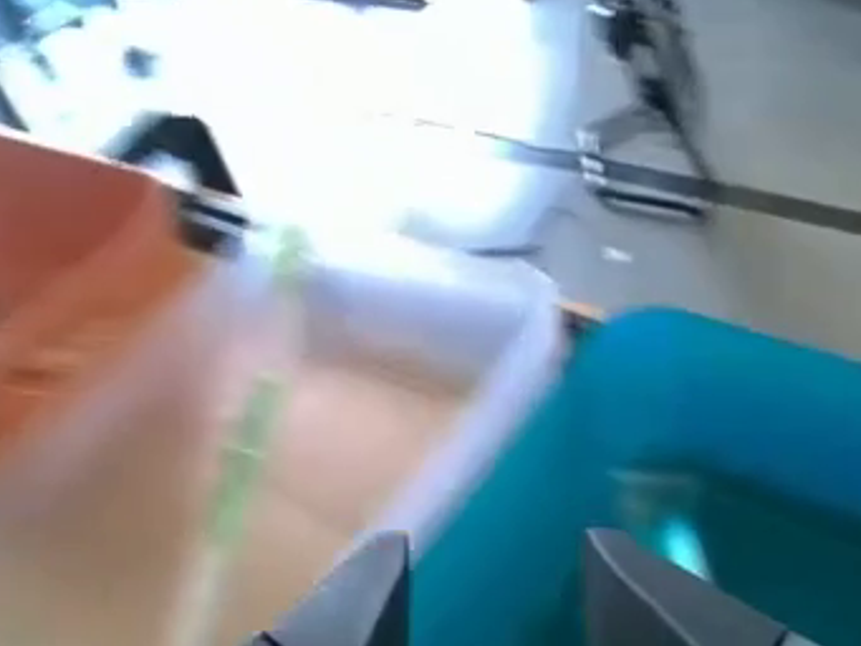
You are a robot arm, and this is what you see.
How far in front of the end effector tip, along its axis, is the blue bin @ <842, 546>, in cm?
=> 11.0 cm
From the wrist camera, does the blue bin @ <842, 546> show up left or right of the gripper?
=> Right
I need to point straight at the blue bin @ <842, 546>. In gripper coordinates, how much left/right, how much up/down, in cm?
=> 10.6 cm right, then 6.0 cm down
